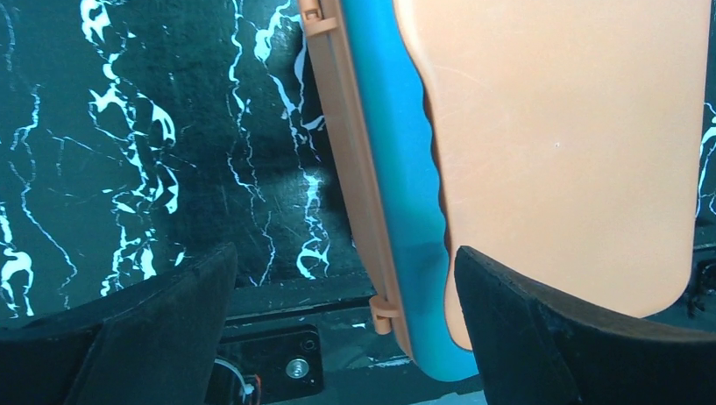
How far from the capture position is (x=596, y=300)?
18.1 centimetres

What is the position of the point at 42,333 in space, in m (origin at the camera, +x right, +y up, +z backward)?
(-0.052, -0.021, -0.060)

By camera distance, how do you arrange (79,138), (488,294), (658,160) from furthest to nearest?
(79,138)
(658,160)
(488,294)

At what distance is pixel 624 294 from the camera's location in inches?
7.24

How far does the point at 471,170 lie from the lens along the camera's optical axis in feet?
0.492

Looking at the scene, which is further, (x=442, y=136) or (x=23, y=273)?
(x=23, y=273)

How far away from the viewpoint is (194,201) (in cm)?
28.3

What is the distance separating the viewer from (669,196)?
176 millimetres

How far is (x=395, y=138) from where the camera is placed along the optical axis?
0.141 m

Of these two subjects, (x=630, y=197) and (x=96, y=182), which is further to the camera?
(x=96, y=182)

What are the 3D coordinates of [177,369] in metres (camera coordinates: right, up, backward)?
(-0.048, -0.044, -0.097)

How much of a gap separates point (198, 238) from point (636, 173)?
10.97 inches

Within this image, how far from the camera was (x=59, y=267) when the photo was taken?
0.274 m

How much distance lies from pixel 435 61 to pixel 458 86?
0.013 meters

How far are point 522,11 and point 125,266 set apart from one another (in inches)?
11.93

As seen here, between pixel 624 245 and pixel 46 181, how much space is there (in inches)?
13.91

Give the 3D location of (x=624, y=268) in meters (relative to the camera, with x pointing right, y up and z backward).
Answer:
(0.126, -0.031, -0.180)

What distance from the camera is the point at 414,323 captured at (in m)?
0.168

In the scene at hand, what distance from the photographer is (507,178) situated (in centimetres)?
15.3

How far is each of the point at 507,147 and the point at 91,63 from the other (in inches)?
10.39

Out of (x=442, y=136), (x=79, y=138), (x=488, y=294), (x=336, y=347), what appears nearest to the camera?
(x=488, y=294)

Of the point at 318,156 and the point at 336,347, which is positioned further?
the point at 336,347

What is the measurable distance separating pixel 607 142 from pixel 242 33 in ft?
0.752
